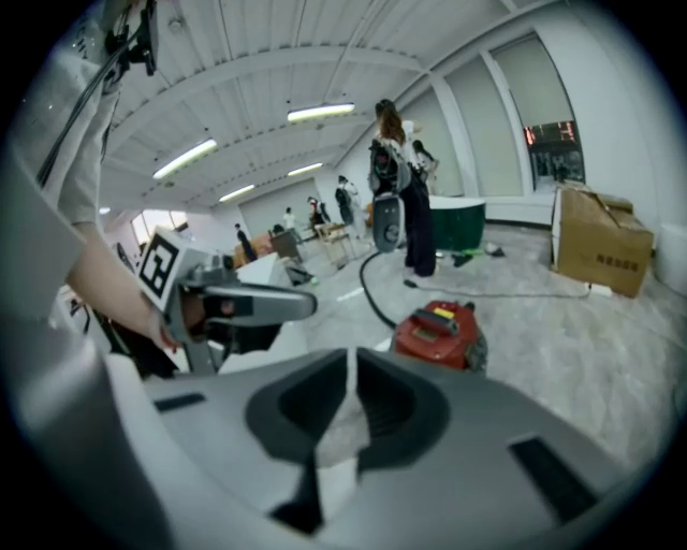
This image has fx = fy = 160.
Looking at this photo, what's the depth of the point at (228,310), in metres?

0.12 m

Please compare the point at (214,163) and the point at (235,317) and say which is nearer to the camera.

the point at (235,317)

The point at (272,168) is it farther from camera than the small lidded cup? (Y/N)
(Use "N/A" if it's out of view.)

N/A

What's the camera's distance to the vacuum, in metres? (Use "N/A" if it's out of view.)

0.39 m

